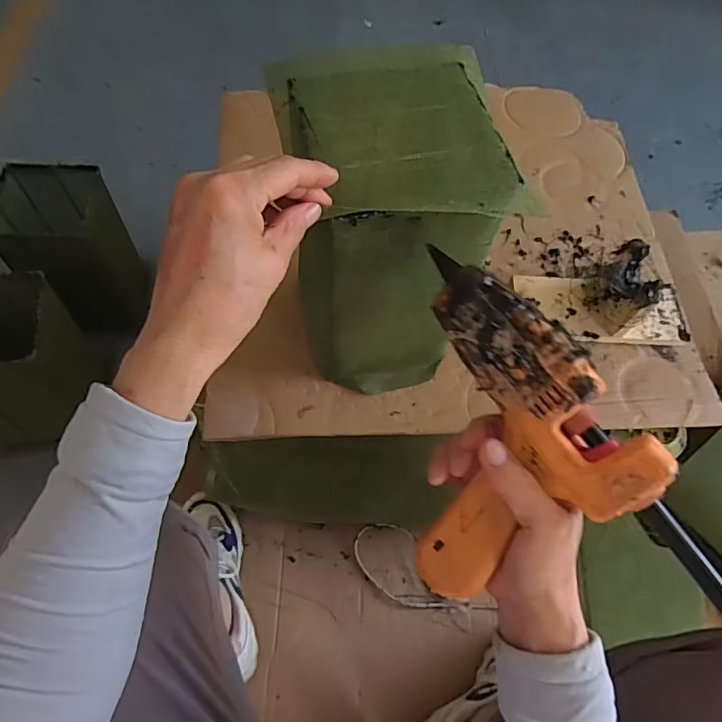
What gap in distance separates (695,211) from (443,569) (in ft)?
3.99

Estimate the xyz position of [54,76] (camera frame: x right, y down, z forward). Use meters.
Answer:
(-0.742, -0.689, 1.239)

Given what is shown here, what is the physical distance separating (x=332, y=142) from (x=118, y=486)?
0.26m

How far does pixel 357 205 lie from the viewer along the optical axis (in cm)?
32.0

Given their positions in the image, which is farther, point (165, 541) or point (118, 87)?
point (118, 87)

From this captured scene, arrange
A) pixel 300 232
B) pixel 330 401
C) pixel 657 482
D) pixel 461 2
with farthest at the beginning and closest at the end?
pixel 461 2
pixel 330 401
pixel 300 232
pixel 657 482

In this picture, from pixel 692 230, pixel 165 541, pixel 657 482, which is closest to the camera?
pixel 657 482

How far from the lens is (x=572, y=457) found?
270 mm

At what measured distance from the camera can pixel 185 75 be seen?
130.9 centimetres

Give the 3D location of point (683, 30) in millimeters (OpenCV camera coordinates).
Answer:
(955, -977, 1512)

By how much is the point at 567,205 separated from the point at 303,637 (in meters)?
0.70

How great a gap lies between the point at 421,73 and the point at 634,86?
1422mm

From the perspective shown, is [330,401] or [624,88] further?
[624,88]

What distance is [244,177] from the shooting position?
0.25m

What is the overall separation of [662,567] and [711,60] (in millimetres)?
1464

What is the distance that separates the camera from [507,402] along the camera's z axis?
11.35 inches

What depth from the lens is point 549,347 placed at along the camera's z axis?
0.28 m

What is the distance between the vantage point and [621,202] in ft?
2.27

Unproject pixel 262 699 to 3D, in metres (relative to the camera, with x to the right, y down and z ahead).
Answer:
(-0.130, 0.446, 0.673)

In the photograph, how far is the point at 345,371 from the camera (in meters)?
0.54

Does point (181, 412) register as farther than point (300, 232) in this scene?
No

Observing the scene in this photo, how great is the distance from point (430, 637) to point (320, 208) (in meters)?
0.66

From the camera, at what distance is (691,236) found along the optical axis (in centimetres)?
112.8
